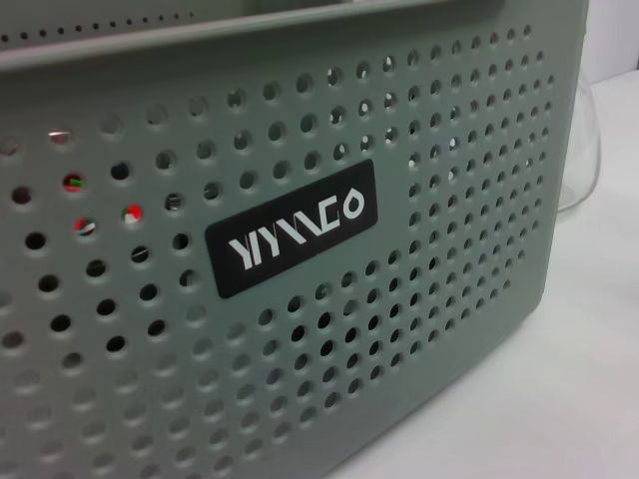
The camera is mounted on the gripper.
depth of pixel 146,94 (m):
0.131
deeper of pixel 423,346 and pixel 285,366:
pixel 423,346
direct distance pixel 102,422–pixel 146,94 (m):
0.080
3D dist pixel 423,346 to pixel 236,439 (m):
0.082
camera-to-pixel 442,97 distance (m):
0.194
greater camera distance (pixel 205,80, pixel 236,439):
pixel 236,439
